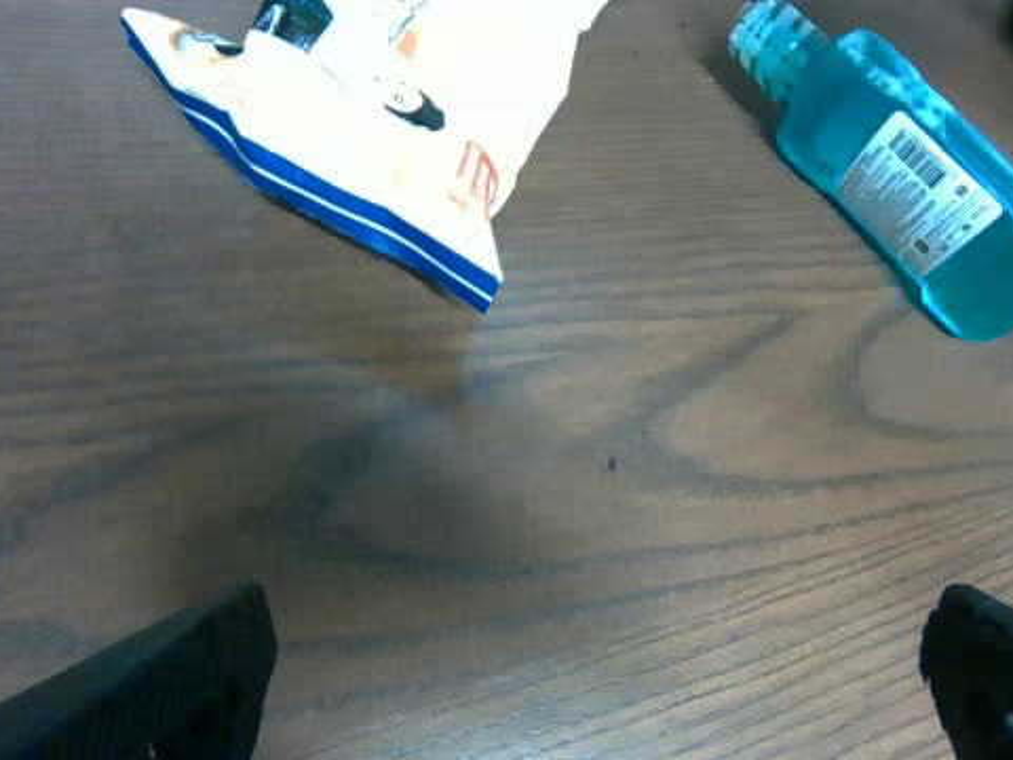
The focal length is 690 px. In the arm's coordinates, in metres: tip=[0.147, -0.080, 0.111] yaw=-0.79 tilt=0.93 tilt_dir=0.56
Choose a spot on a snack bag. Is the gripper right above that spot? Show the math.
Snack bag: at (376, 104)
Where the gripper would land: (473, 663)
Error right in the picture ≈ -0.047 m
Error up in the picture ≈ 0.138 m
Picture right, in the arm's axes = (cos(yaw), sin(yaw)) = (cos(-0.79), sin(-0.79)) = (0.704, -0.710)
Picture up, in the arm's axes = (-sin(yaw), cos(yaw)) = (0.710, 0.704)
Move = error right × picture right + error up × picture up = -0.047 × (0.704, -0.710) + 0.138 × (0.710, 0.704) = (0.065, 0.131) m
Target = tip + move = (0.147, -0.080) + (0.065, 0.131) = (0.212, 0.051) m
Length of the move = √(0.065² + 0.131²) = 0.146 m
Lined up (within 0.02 m)? 0.146 ≥ 0.02, so no
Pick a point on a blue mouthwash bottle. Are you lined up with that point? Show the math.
Blue mouthwash bottle: at (992, 245)
Where the gripper would land: (473, 663)
Error right in the picture ≈ 0.186 m
Error up in the picture ≈ 0.155 m
Picture right, in the arm's axes = (cos(yaw), sin(yaw)) = (cos(-0.79), sin(-0.79)) = (0.704, -0.710)
Picture up, in the arm's axes = (-sin(yaw), cos(yaw)) = (0.710, 0.704)
Move = error right × picture right + error up × picture up = 0.186 × (0.704, -0.710) + 0.155 × (0.710, 0.704) = (0.241, -0.023) m
Target = tip + move = (0.147, -0.080) + (0.241, -0.023) = (0.388, -0.103) m
Length of the move = √(0.241² + (-0.023)²) = 0.242 m
Lined up (within 0.02 m)? 0.242 ≥ 0.02, so no
